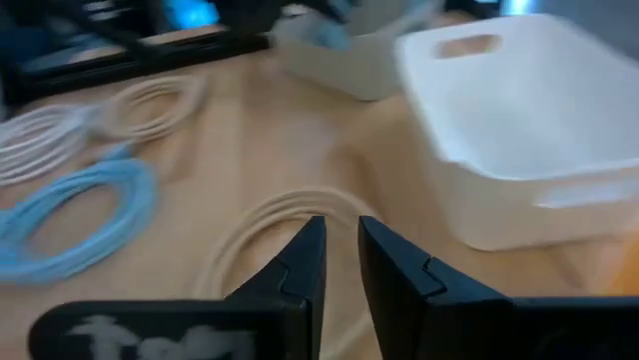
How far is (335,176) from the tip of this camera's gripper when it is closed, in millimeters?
192

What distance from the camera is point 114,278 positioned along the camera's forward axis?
25.6 cm

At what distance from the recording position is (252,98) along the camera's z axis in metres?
0.423

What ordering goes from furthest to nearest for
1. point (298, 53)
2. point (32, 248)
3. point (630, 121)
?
point (298, 53) > point (32, 248) > point (630, 121)

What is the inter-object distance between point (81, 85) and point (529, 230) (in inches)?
25.16

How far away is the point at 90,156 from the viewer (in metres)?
0.383

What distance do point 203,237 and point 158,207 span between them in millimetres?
68

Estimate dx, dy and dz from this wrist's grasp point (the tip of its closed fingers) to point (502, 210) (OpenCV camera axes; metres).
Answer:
(0.097, 0.000, 0.079)

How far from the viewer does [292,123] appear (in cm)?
37.1

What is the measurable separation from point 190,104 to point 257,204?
21.2 cm

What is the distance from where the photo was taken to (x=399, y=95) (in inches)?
14.88

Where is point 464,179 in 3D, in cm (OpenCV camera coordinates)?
(8.6, 0.0, 19.0)

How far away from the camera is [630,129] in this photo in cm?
22.1

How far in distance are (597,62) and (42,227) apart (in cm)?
50.2

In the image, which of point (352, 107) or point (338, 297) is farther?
point (352, 107)

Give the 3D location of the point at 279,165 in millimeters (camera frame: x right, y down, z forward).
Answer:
(-38, -14, 322)

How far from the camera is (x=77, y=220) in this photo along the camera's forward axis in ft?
1.021

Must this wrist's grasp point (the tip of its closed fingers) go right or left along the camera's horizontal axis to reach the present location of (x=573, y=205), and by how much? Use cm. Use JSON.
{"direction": "right", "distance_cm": 13.5}

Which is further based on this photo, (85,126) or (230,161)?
(85,126)

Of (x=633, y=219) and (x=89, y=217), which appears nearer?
(x=633, y=219)

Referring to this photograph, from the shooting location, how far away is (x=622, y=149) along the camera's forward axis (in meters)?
0.227

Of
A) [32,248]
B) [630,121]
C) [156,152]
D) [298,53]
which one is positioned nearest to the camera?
[630,121]

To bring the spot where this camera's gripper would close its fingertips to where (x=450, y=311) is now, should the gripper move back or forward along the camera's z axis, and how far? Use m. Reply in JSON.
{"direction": "back", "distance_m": 0.056}

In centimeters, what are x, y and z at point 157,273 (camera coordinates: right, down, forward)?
(-12.7, 7.4, 25.4)

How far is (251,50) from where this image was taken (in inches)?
20.79

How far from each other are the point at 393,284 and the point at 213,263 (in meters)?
0.206

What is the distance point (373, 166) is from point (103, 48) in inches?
24.20
